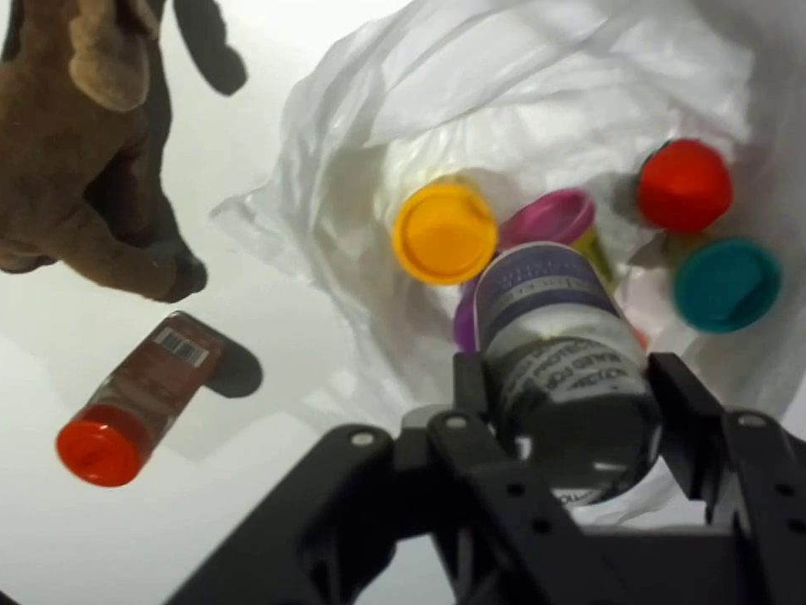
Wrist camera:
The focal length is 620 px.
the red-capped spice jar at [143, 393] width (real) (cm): 4.3
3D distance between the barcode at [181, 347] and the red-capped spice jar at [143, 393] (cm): 4.7
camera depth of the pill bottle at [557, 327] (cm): 15.3
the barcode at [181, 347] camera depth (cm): 37.4
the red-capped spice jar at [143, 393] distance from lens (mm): 332
